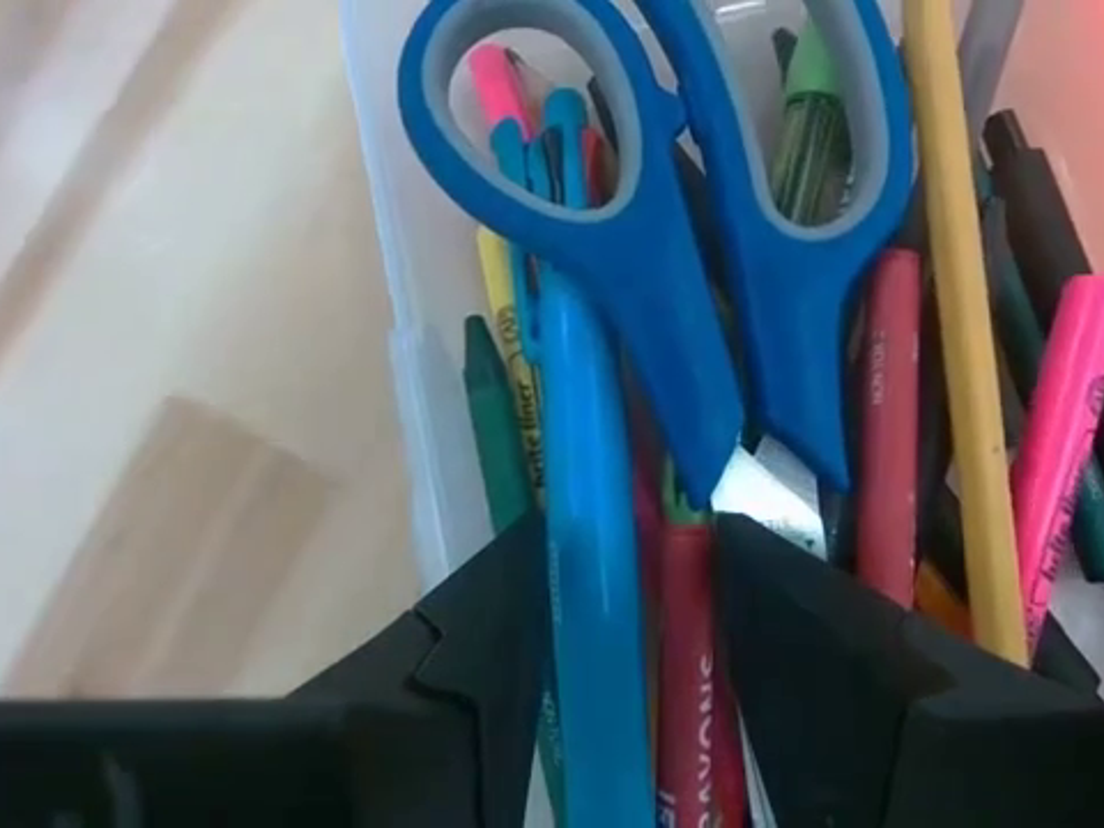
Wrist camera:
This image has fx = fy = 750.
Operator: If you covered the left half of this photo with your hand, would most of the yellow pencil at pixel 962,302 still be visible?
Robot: Yes.
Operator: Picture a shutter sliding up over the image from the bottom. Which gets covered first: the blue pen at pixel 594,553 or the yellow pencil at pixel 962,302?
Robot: The blue pen.
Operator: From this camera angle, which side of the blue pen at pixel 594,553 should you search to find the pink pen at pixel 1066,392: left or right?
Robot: Right.
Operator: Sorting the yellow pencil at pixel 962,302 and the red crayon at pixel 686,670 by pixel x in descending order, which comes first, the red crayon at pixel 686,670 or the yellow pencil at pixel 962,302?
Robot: The yellow pencil.
